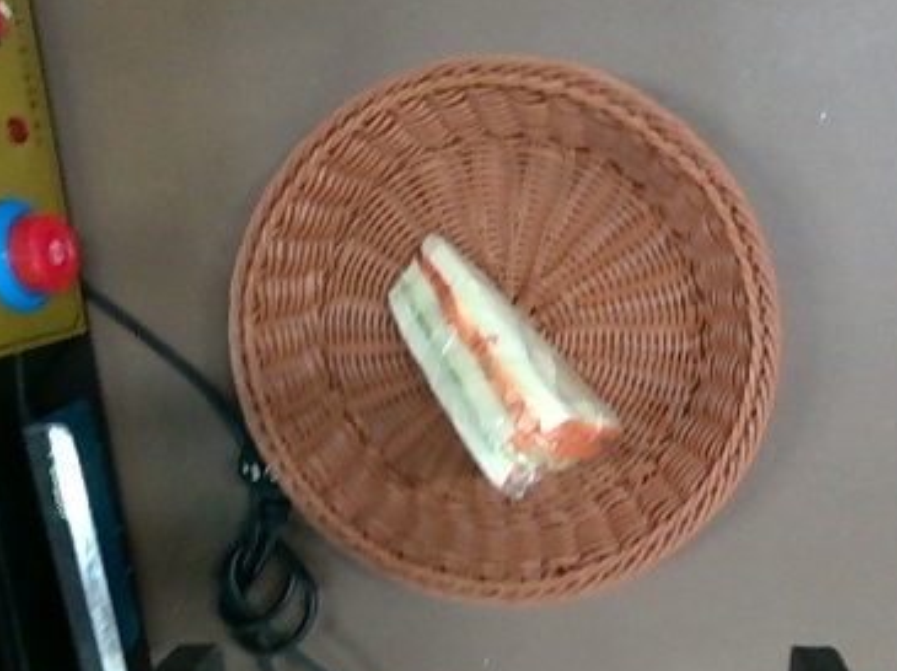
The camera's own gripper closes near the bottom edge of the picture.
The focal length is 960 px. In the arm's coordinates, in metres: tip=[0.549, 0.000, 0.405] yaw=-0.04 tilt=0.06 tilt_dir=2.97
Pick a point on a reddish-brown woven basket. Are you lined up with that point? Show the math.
Reddish-brown woven basket: at (605, 219)
Where the gripper would land: (601, 341)
Error right in the picture: about 0.003 m
Error up in the picture: about 0.068 m
Picture right, in the arm's axes = (cos(yaw), sin(yaw)) = (cos(-0.04), sin(-0.04)) = (0.999, -0.040)
Picture up, in the arm's axes = (-sin(yaw), cos(yaw)) = (0.040, 0.999)
Move = error right * picture right + error up * picture up = 0.003 * (0.999, -0.040) + 0.068 * (0.040, 0.999) = (0.006, 0.068) m
New position = tip + move = (0.549, 0.000) + (0.006, 0.068) = (0.555, 0.068) m
Distance to move = sqrt(0.006^2 + 0.068^2) = 0.068 m
Lined up (within 0.02 m)? 0.068 >= 0.02, so no
